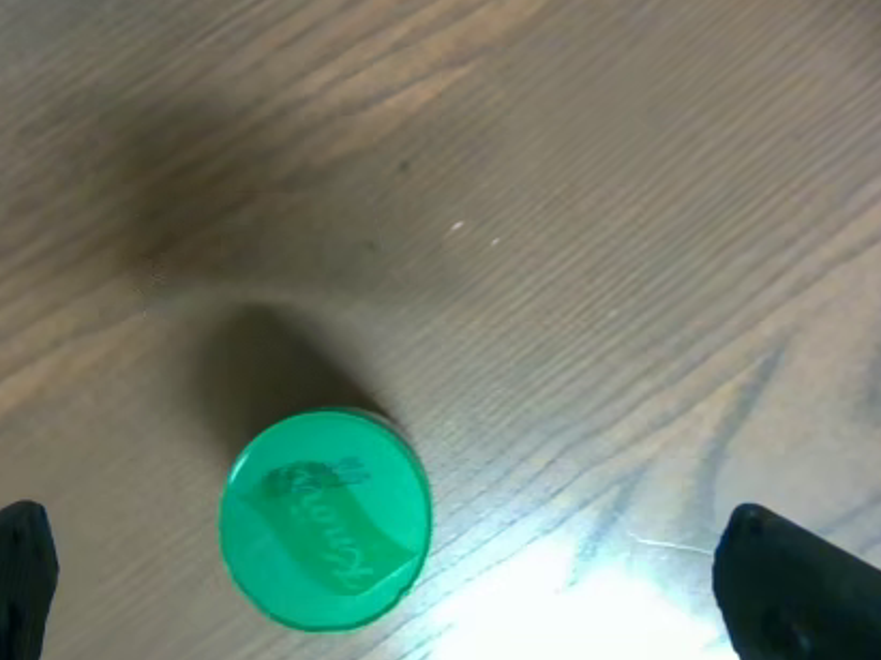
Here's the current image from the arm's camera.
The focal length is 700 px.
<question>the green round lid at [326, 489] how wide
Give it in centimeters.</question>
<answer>6.3 cm wide.</answer>
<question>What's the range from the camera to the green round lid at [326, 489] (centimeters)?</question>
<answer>The green round lid at [326, 489] sits about 20.9 cm away.</answer>
